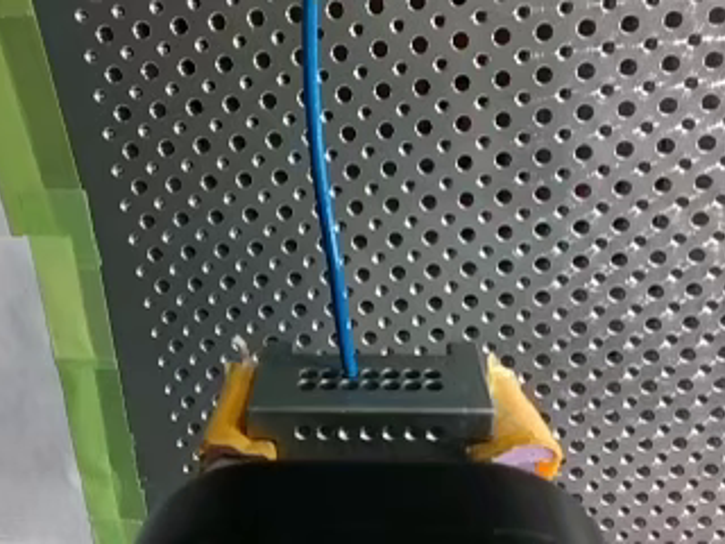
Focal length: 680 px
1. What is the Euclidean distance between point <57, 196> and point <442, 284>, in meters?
About 0.225 meters
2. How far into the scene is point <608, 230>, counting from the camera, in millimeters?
About 369 millimeters
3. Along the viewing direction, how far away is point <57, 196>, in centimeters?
About 39.0 centimeters
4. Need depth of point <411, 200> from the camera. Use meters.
About 0.373 meters
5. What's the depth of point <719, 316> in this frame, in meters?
About 0.381 meters
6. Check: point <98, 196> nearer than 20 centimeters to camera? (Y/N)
N
